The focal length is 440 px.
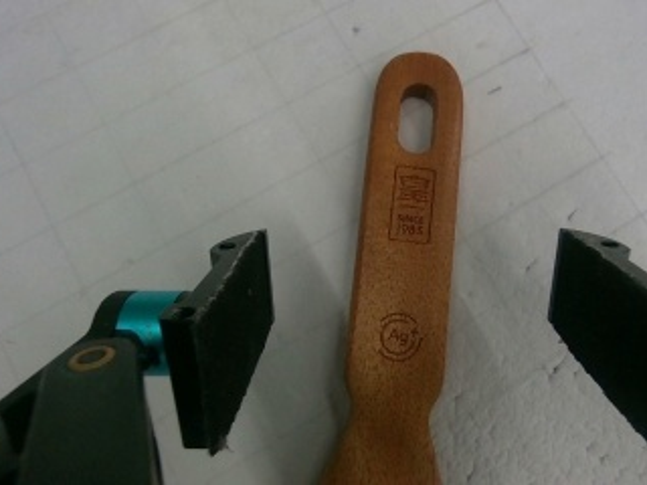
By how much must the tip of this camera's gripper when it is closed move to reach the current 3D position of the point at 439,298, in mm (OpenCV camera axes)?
(9, 7, -4)

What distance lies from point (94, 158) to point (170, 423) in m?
0.074

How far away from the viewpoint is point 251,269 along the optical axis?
0.084m

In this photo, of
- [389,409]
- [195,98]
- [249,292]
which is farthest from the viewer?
[195,98]

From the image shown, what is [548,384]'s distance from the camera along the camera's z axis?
0.110 metres

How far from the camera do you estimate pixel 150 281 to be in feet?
0.395

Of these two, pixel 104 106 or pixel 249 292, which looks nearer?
pixel 249 292

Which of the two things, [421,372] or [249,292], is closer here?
[249,292]

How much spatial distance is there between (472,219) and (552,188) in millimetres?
25

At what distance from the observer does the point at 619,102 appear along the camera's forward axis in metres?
0.121

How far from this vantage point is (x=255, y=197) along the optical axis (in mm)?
122

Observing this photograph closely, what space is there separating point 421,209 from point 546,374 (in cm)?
5.5

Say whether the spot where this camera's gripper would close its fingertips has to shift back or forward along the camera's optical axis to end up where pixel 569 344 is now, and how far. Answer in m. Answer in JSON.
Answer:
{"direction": "back", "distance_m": 0.026}

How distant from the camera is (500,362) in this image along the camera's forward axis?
112mm

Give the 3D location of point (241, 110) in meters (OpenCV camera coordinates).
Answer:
(-0.023, -0.037, 0.126)

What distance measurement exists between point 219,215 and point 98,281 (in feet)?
0.118

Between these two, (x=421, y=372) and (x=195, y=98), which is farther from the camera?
(x=195, y=98)

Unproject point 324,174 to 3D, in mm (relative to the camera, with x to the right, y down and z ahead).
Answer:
(1, -19, 122)

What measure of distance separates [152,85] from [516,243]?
0.364 ft

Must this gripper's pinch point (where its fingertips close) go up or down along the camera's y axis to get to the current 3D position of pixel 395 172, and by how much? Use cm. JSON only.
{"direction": "up", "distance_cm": 2.5}

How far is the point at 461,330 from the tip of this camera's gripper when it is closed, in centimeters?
2.4

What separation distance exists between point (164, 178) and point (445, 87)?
81 mm

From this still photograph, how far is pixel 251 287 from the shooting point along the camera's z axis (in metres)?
0.084

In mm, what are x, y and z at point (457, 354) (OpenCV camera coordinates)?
(35, 30, 113)

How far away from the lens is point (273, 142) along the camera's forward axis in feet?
0.408

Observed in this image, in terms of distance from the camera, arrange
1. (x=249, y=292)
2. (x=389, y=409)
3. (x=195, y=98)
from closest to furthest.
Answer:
(x=249, y=292) < (x=389, y=409) < (x=195, y=98)

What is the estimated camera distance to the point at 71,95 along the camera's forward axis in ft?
0.425
